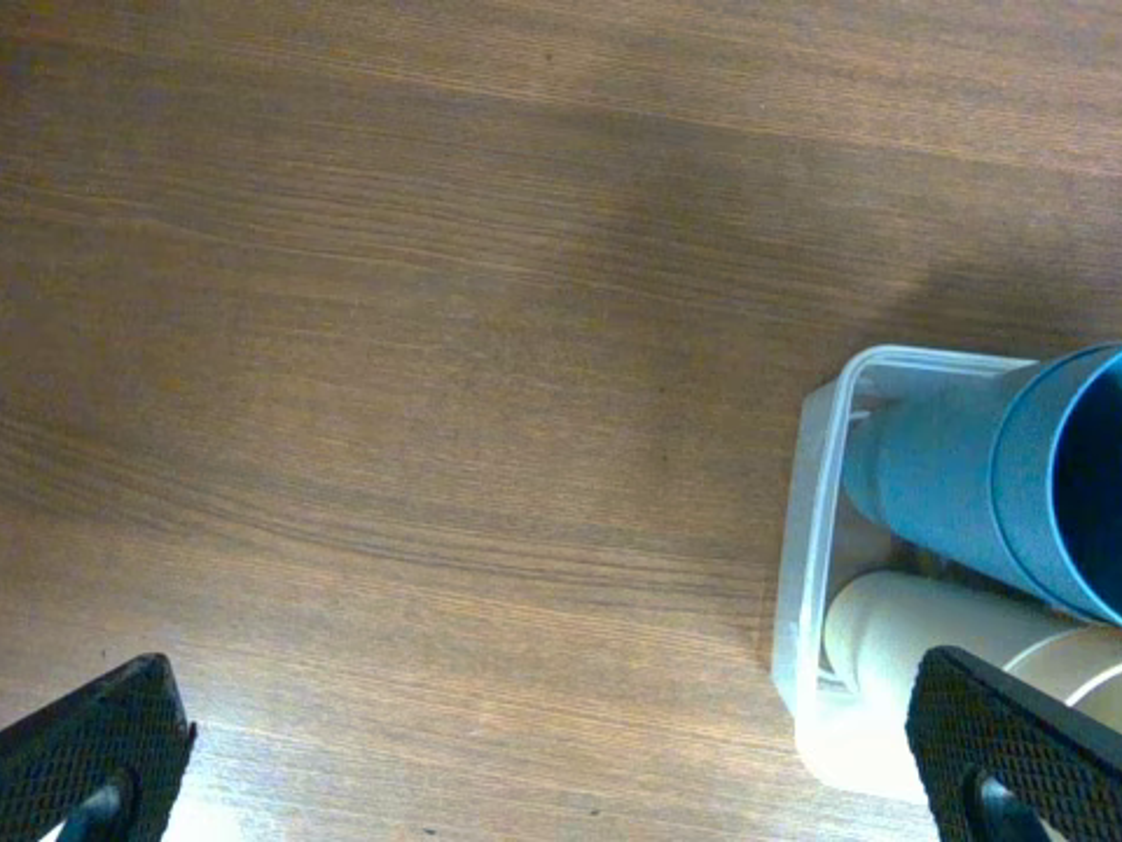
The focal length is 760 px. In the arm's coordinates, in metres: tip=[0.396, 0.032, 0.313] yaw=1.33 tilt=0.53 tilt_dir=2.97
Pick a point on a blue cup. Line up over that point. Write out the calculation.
Blue cup: pixel (1097, 475)
Going straight down, the gripper lands at: (579, 529)
Error right in the image ≈ 0.205 m
Error up in the image ≈ 0.030 m
Image right, in the arm's axes = (cos(yaw), sin(yaw)) = (cos(1.33), sin(1.33)) = (0.238, 0.971)
Image up, in the arm's axes = (-sin(yaw), cos(yaw)) = (-0.971, 0.238)
Move = error right * image right + error up * image up = 0.205 * (0.238, 0.971) + 0.030 * (-0.971, 0.238) = (0.020, 0.206) m
Goal = tip + move = (0.396, 0.032) + (0.020, 0.206) = (0.416, 0.238) m
Length of the move = sqrt(0.020^2 + 0.206^2) = 0.207 m
Lined up to begin with (within 0.02 m)? 0.207 >= 0.02, so no
